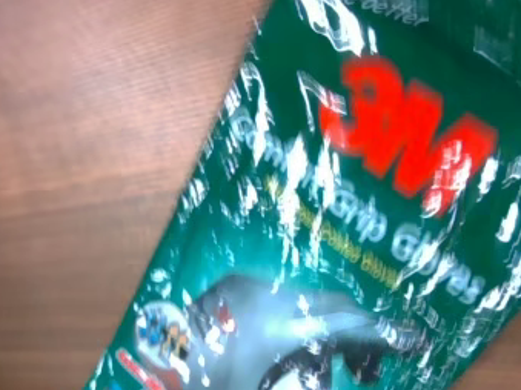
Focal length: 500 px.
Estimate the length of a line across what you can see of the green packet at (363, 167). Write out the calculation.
Actual span ≈ 13.8 cm
Edge pixels: (246, 51), (511, 315)
Span in the image = √((511 - 246)² + (315 - 51)²) = 374 px
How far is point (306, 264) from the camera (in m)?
0.195
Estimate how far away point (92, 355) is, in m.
0.274
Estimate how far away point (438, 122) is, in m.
0.165
